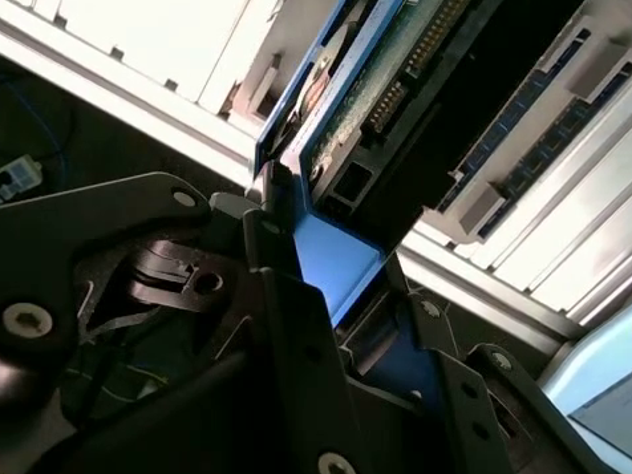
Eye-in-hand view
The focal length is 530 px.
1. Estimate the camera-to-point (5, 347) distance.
6.1cm
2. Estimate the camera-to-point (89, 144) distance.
121.3cm
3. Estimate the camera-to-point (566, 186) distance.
39.8cm
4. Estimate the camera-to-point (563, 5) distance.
11.1cm
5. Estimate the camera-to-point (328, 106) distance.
16.1cm
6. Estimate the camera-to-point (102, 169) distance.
124.2cm
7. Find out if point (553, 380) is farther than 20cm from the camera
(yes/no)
Yes
